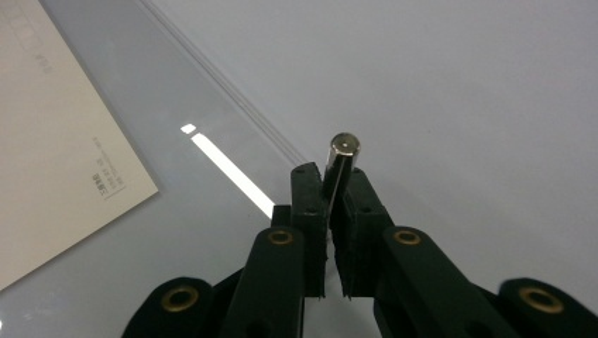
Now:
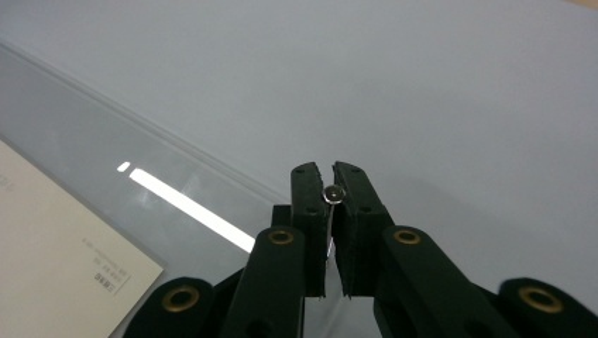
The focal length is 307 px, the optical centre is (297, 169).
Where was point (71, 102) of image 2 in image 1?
[391, 161]
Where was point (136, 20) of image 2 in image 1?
[445, 53]
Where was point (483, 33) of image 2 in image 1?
out of view
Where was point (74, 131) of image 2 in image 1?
[407, 212]
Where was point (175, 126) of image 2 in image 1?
[552, 241]
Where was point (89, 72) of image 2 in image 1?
[404, 119]
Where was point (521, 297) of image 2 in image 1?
on the gripper
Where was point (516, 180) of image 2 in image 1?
out of view
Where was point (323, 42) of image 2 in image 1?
out of view
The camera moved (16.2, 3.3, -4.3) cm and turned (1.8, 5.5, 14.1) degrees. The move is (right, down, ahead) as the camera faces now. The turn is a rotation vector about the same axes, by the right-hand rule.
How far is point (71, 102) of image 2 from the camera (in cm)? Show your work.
In image 1: (391, 161)
Lens distortion: small
Without the rotation = (391, 161) rotated by (-1.8, -5.5, -14.1) degrees = (356, 152)
Shift in x = 356 − 71 = 285 px
Pixels from centre = 356 − 297 = 59 px
Depth = (focal length × move right − pixels from centre × move ahead) ÷ shift = (307 × 16.2 − 59 × (-4.3)) ÷ 285 = (4973.4 − (-253.7)) ÷ 285 = 5227.1 ÷ 285 = 18.3 cm
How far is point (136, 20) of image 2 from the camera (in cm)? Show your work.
In image 1: (445, 53)
Lens distortion: small
Without the rotation = (445, 53) rotated by (-1.8, -5.5, -14.1) degrees = (379, 40)
Shift in x = 379 − 136 = 243 px
Pixels from centre = 379 − 297 = 82 px
Depth = (focal length × move right − pixels from centre × move ahead) ÷ shift = (307 × 16.2 − 82 × (-4.3)) ÷ 243 = (4973.4 − (-352.6)) ÷ 243 = 5326 ÷ 243 = 21.9 cm
